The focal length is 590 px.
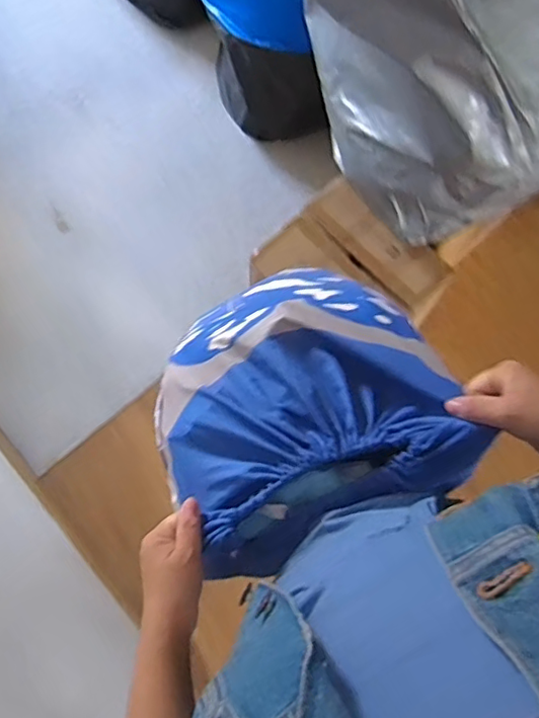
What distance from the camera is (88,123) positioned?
181.7cm

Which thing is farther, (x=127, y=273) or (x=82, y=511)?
(x=127, y=273)

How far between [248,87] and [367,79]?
24.20 inches

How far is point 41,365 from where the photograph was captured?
60.95 inches

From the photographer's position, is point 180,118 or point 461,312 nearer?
point 461,312

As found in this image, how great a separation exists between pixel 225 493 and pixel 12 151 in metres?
1.616

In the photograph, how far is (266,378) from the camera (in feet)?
1.939

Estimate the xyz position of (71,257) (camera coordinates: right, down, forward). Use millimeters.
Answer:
(-562, -288, 1671)

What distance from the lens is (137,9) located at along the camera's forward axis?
1.927 meters

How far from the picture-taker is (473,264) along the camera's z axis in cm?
170.2

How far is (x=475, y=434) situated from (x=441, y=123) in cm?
64.6

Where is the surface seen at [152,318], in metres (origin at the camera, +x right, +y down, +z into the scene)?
(-0.325, -0.113, 1.636)

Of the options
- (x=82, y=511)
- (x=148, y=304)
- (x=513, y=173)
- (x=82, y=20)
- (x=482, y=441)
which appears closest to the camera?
(x=482, y=441)

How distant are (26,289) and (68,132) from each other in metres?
0.539

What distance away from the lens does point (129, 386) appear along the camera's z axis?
1566 millimetres

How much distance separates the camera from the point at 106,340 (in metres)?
1.594

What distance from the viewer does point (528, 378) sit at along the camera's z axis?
0.500 meters

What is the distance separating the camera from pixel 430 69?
83.6cm

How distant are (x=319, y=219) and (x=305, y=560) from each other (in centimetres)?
89.7

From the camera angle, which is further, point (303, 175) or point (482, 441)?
point (303, 175)

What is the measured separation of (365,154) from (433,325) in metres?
0.612

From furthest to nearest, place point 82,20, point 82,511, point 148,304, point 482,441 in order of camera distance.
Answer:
point 82,20
point 148,304
point 82,511
point 482,441

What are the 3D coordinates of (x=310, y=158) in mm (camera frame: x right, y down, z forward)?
(116, -569, 1676)
